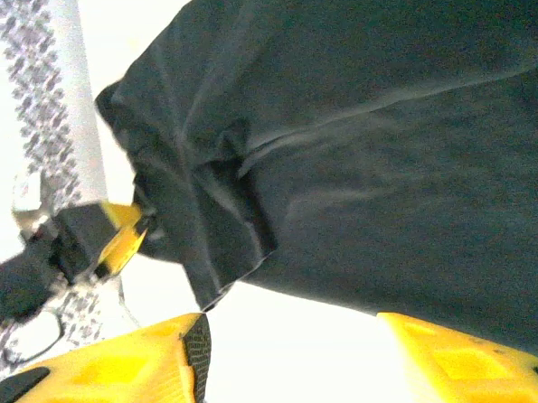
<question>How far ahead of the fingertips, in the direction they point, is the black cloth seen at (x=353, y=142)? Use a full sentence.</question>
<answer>The axial distance from the jaws to the black cloth seen at (x=353, y=142) is 11.8cm.</answer>
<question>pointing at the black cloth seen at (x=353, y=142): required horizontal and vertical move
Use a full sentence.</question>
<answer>Getting the TCP in line with the black cloth seen at (x=353, y=142) takes 3.4cm right and 1.5cm up.</answer>
